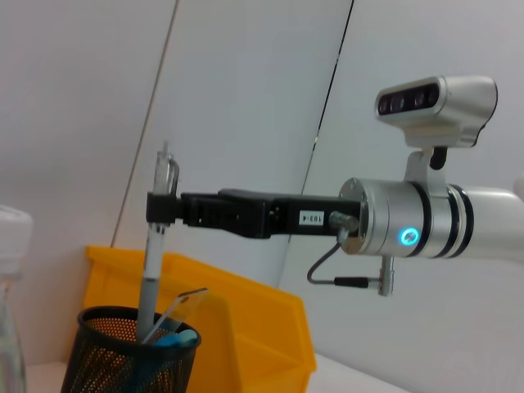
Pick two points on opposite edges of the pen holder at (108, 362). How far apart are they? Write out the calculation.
Physical size ≈ 7.7 cm
Opposite edges: (73, 349), (196, 349)
Size in the image = 196 - 73 = 123 px
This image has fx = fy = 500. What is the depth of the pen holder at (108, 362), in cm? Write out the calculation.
Distance from the camera = focal length × physical size / size in the image = 500 × 7.7 / 123 = 31.3 cm
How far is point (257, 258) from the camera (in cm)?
81.0
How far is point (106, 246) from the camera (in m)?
0.53
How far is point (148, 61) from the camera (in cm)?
52.6
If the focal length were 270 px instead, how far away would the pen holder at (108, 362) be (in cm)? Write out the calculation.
Distance from the camera = focal length × physical size / size in the image = 270 × 7.7 / 123 = 16.9 cm
